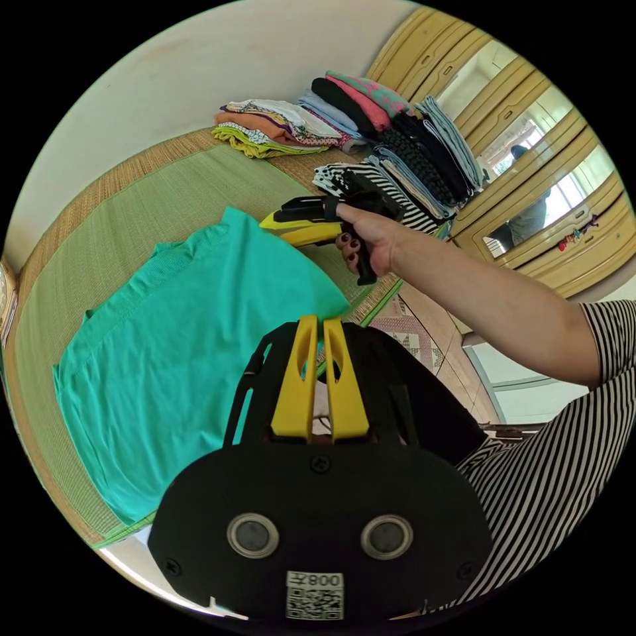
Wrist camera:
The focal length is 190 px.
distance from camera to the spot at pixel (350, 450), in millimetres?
About 51 mm.
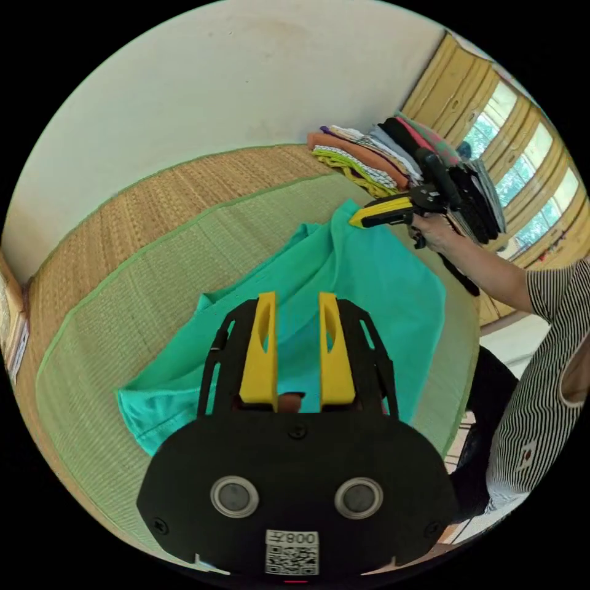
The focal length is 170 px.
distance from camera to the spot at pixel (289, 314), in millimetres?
About 289 mm.
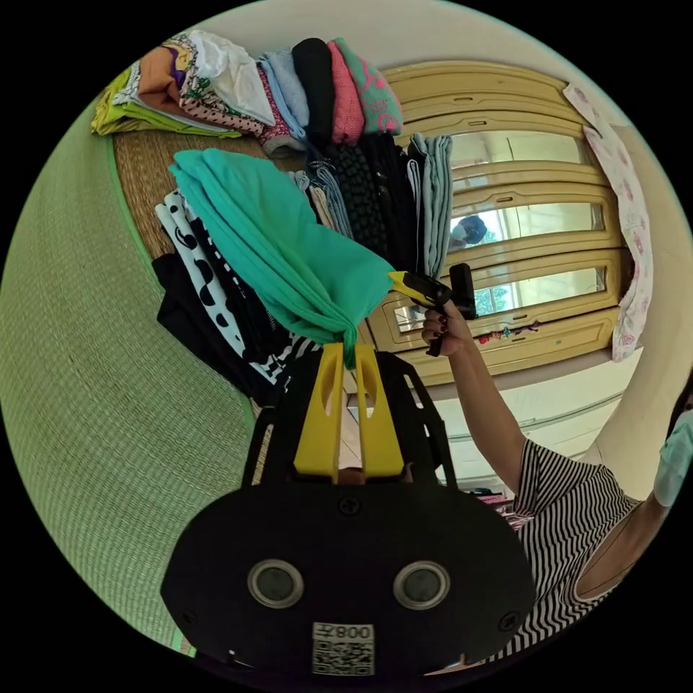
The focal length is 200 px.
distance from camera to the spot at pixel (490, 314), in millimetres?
About 1125 mm.
